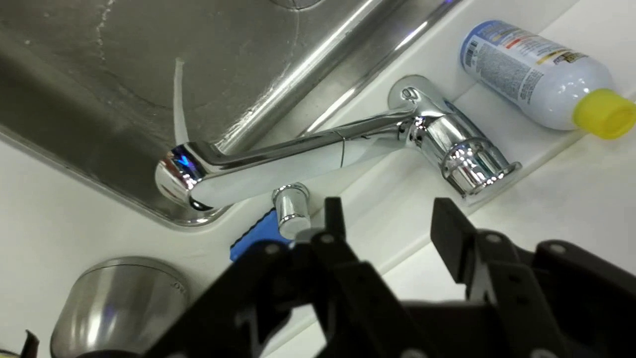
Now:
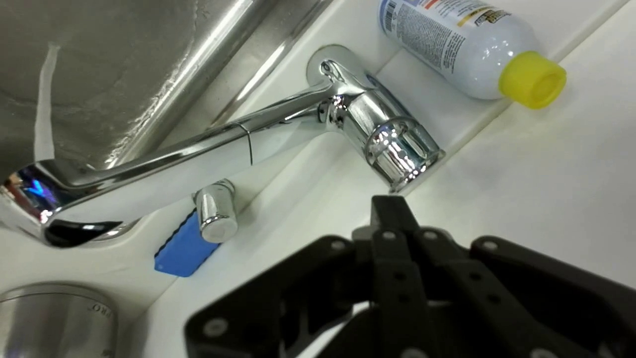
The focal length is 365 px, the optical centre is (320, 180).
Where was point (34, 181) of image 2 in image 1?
[182, 156]
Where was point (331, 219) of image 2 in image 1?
[398, 228]
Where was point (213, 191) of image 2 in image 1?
[292, 194]
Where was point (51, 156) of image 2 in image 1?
[188, 140]
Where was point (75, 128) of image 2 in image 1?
hidden
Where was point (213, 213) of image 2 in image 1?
[291, 212]
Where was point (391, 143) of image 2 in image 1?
[467, 160]
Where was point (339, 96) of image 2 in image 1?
[421, 118]
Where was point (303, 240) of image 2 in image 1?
[369, 246]
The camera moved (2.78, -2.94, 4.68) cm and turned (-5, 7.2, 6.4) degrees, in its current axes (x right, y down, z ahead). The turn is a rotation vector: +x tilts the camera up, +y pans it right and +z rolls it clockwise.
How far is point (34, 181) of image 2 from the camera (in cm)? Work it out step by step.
Match in image 1: (182, 156)
Lens distortion: small
Corrected for the turn = (182, 156) rotated by (5, -7.2, -6.4) degrees = (121, 141)
Parallax in x = 121 - 34 = 87 px
Pixels from centre = 121 - 320 = -199 px
Depth = (focal length * move right - pixels from centre * move ahead) / parallax = (365 * 2.78 - (-199) * 4.68) / 87 = (1014.7 - (-931.32)) / 87 = 1946.02 / 87 = 22.4 cm
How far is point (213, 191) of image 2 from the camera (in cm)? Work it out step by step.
Match in image 1: (292, 194)
Lens distortion: small
Corrected for the turn = (292, 194) rotated by (5, -7.2, -6.4) degrees = (245, 168)
Parallax in x = 245 - 213 = 32 px
Pixels from centre = 245 - 320 = -75 px
Depth = (focal length * move right - pixels from centre * move ahead) / parallax = (365 * 2.78 - (-75) * 4.68) / 32 = (1014.7 - (-351)) / 32 = 1365.7 / 32 = 42.7 cm
